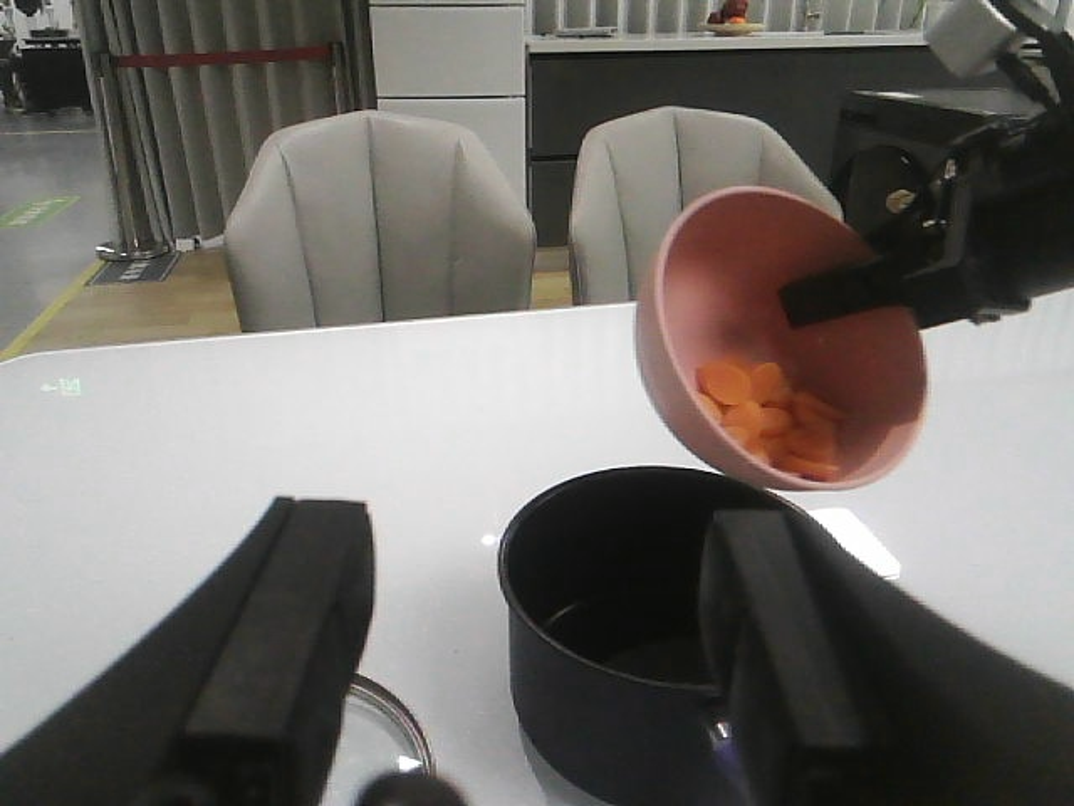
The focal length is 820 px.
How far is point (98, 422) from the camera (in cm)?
70.8
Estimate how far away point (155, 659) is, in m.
0.076
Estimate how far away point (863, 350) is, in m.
0.361
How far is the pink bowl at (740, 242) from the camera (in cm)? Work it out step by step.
Real size: about 12.7 cm
Opposite edges: (648, 278), (921, 415)
Size in pixels = sqrt((921 - 648)^2 + (415 - 278)^2) = 305 px
Distance = focal length * real size / size in pixels = 820 * 12.7 / 305 = 34.1 cm
